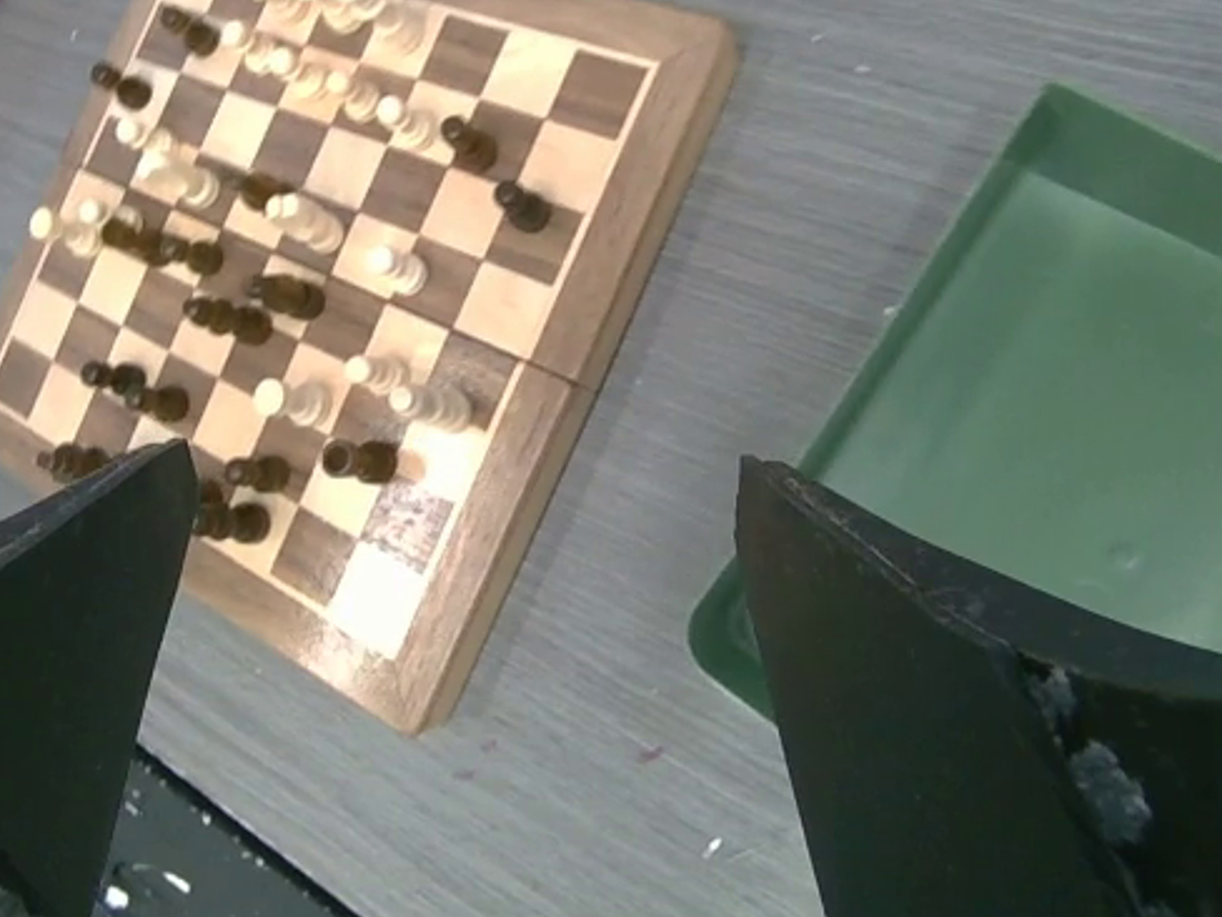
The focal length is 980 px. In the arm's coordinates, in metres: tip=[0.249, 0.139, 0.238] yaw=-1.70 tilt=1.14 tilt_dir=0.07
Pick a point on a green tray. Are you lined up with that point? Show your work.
Green tray: pixel (1060, 409)
Spot straight below the gripper: (717, 538)
Gap right in the picture: about 0.112 m
Gap up in the picture: about 0.040 m
Picture right, in the arm's axes = (cos(yaw), sin(yaw)) = (cos(-1.70), sin(-1.70)) = (-0.129, -0.992)
Picture up, in the arm's axes = (-sin(yaw), cos(yaw)) = (0.992, -0.129)
Move = gap right * picture right + gap up * picture up = 0.112 * (-0.129, -0.992) + 0.040 * (0.992, -0.129) = (0.025, -0.116) m
Goal = tip + move = (0.249, 0.139) + (0.025, -0.116) = (0.274, 0.023) m
Length of the move = sqrt(0.025^2 + (-0.116)^2) = 0.119 m
Lined up (within 0.02 m)? 0.119 >= 0.02, so no
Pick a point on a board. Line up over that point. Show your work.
Board: pixel (376, 585)
Spot straight below the gripper: (717, 538)
Gap right in the picture: about -0.123 m
Gap up in the picture: about -0.017 m
Picture right, in the arm's axes = (cos(yaw), sin(yaw)) = (cos(-1.70), sin(-1.70)) = (-0.129, -0.992)
Picture up, in the arm's axes = (-sin(yaw), cos(yaw)) = (0.992, -0.129)
Move = gap right * picture right + gap up * picture up = -0.123 * (-0.129, -0.992) + (-0.017) * (0.992, -0.129) = (-0.001, 0.124) m
Goal = tip + move = (0.249, 0.139) + (-0.001, 0.124) = (0.248, 0.263) m
Length of the move = sqrt((-0.001)^2 + 0.124^2) = 0.124 m
Lined up before moving (within 0.02 m)? 0.124 >= 0.02, so no
